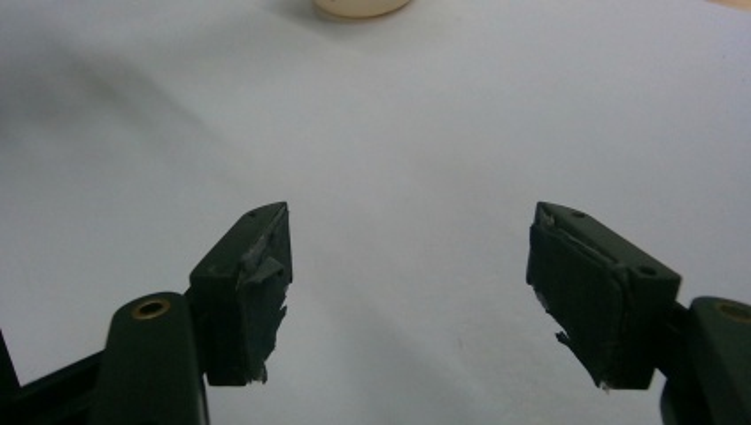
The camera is 6.8 inches above the table.
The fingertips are 3.0 inches off the table.
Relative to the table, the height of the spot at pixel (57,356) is 0.0 inches.
